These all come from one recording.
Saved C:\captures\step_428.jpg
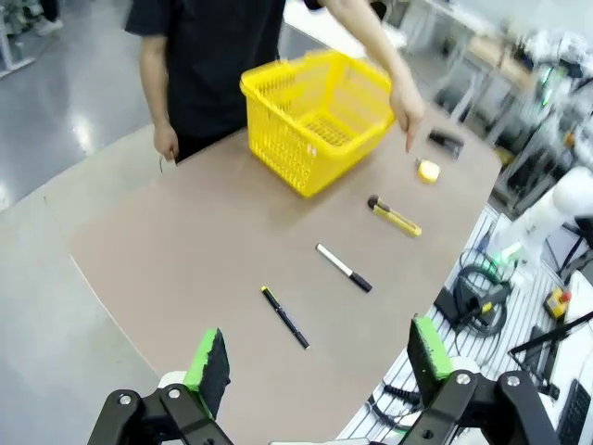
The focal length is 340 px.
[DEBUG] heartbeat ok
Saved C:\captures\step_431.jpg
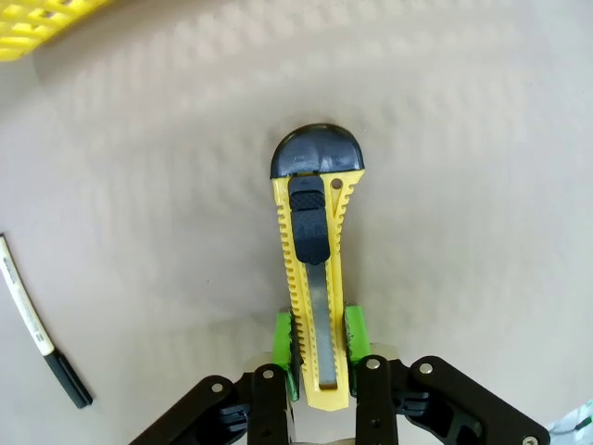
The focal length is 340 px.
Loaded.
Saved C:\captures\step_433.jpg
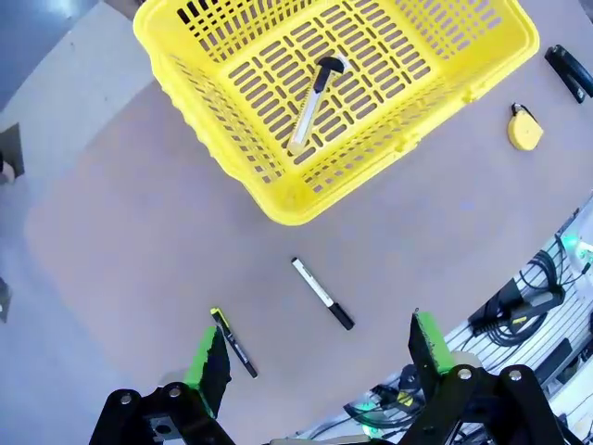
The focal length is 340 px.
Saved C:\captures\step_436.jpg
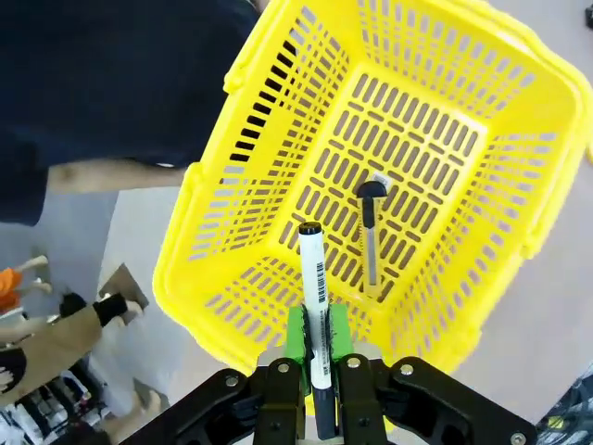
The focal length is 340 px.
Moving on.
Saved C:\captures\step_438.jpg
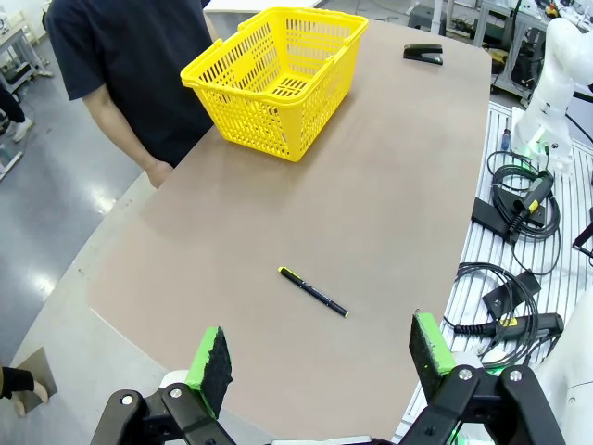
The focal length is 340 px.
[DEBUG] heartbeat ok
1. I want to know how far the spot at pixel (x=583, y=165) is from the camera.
30.7 in
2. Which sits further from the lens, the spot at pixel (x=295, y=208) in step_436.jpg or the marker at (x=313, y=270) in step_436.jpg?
The spot at pixel (x=295, y=208) in step_436.jpg
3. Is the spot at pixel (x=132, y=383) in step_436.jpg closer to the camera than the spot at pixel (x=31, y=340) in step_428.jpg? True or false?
False
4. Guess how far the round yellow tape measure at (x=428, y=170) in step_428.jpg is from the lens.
33.4 in
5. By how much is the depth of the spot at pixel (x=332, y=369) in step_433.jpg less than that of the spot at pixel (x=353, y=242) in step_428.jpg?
7.5 in
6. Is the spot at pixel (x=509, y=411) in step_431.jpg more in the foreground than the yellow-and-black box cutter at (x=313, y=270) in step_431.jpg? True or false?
True
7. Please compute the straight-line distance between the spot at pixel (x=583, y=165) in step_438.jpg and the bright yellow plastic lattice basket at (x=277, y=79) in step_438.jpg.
39.0 in
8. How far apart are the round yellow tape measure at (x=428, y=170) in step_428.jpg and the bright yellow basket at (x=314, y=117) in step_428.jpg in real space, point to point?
13.4 in
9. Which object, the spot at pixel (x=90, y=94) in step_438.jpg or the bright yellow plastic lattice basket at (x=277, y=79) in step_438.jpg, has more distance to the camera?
The bright yellow plastic lattice basket at (x=277, y=79) in step_438.jpg
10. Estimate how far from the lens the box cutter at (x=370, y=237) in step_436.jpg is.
15.6 in
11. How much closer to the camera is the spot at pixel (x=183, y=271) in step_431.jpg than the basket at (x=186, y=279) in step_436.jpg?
6.3 in
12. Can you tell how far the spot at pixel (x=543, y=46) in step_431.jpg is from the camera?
4.5 in
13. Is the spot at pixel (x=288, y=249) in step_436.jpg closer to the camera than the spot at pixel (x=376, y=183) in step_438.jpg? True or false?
True
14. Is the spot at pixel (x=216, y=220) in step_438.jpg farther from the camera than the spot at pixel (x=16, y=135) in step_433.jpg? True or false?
False
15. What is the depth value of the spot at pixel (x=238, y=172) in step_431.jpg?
5.6 in
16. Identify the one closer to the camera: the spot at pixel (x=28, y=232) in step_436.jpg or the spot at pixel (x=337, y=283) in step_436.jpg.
The spot at pixel (x=337, y=283) in step_436.jpg
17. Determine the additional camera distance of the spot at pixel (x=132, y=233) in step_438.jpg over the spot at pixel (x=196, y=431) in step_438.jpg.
21.2 in
